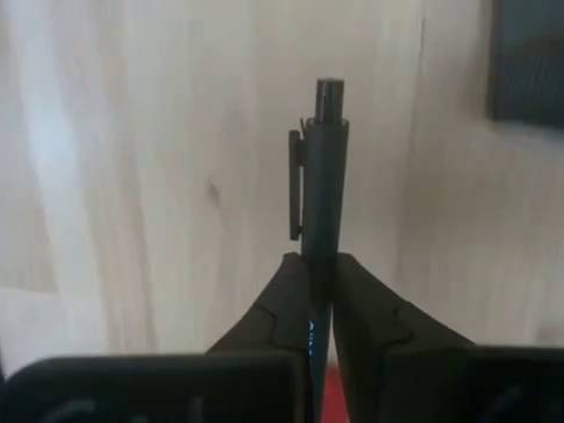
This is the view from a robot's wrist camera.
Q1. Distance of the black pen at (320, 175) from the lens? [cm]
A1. 8.3 centimetres

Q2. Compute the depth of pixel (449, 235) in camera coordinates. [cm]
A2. 12.7 centimetres

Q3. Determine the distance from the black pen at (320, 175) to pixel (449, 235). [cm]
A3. 6.7 centimetres

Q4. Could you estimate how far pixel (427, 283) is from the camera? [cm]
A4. 13.4 centimetres

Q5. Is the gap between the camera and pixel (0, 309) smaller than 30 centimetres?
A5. Yes

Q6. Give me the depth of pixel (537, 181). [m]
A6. 0.117 metres

